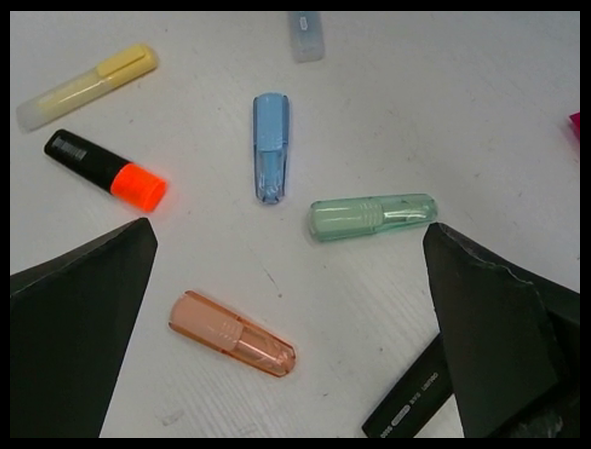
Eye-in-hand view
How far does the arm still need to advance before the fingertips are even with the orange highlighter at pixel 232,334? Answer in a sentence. Looking down the gripper's axis, the fingertips are behind the orange highlighter at pixel 232,334 by 30 mm.
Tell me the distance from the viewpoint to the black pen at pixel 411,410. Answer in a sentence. The picture puts the black pen at pixel 411,410 at a depth of 268 mm.
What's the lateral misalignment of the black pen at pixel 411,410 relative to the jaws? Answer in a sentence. With respect to the gripper tips, the lateral displacement of the black pen at pixel 411,410 is 65 mm to the right.
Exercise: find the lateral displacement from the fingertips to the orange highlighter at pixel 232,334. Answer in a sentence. In the left-right direction, the orange highlighter at pixel 232,334 is displaced from the claw by 41 mm to the left.
